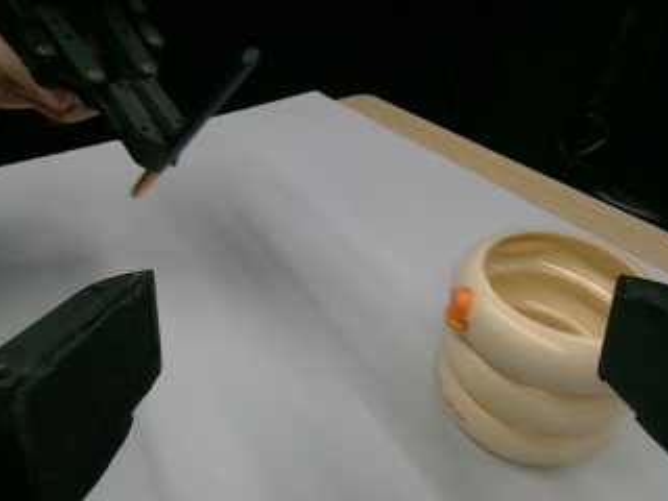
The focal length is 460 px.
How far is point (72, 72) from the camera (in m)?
0.210
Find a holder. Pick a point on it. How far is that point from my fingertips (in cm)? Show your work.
Where the fingertips would meet: at (369, 276), depth ≈ 11.2 cm
Holder: at (529, 345), depth ≈ 19.6 cm
Ahead = object depth - fingertip depth = 19.6 - 11.2 = 8.4 cm
Right of the fingertips ≈ 7.6 cm
Down from the fingertips ≈ 3.5 cm
Distance = √(ahead² + right² + down²) = √(8.4² + 7.6² + 3.5²) = 11.9 cm
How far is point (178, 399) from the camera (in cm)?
28.5
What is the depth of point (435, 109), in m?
1.513
